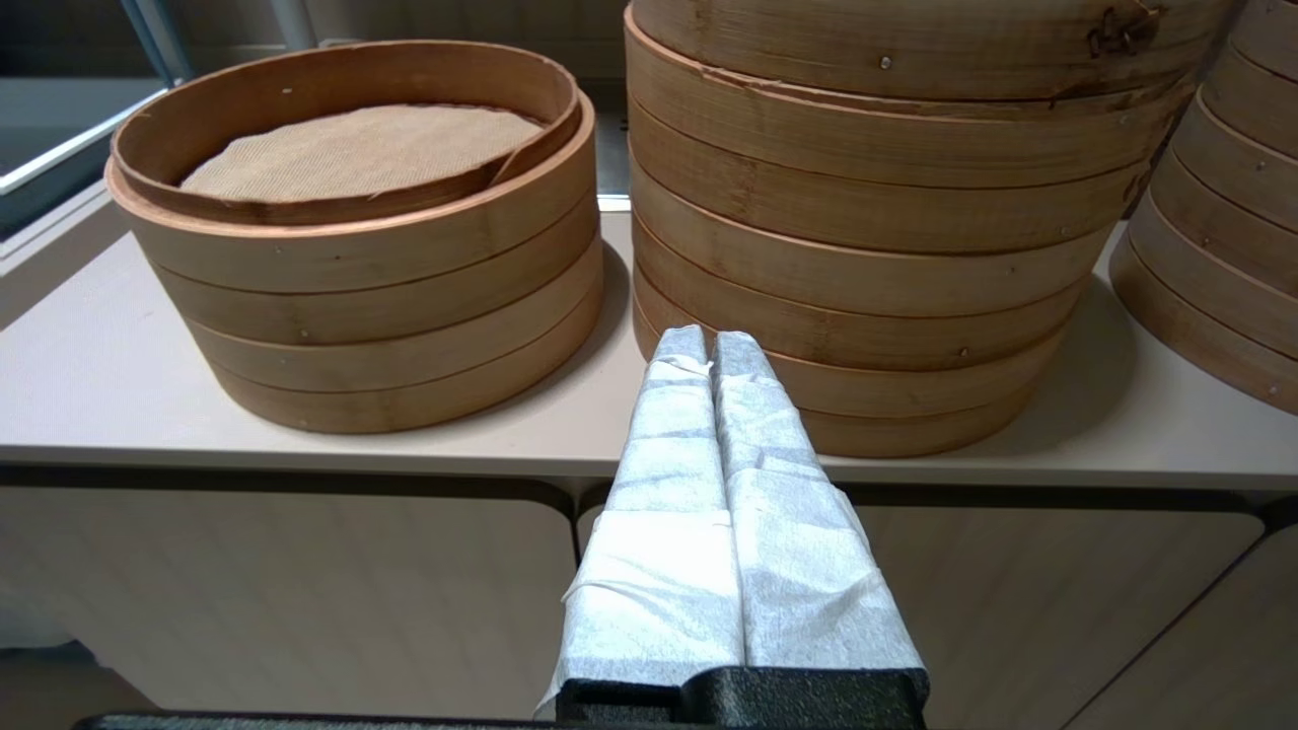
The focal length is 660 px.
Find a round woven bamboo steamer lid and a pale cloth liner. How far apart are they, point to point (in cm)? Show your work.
Round woven bamboo steamer lid: at (953, 49), depth ≈ 23.2 cm
Pale cloth liner: at (371, 150), depth ≈ 45.3 cm
Difference in the image plane ≈ 30.3 cm
Depth difference = 45.3 - 23.2 = 22.1 cm
Distance = sqrt(difference in the image plane^2 + depth difference^2) = sqrt(30.3^2 + 22.1^2) = 37.5 cm
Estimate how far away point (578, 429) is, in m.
0.400
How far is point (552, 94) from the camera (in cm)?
46.8
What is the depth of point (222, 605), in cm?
52.1
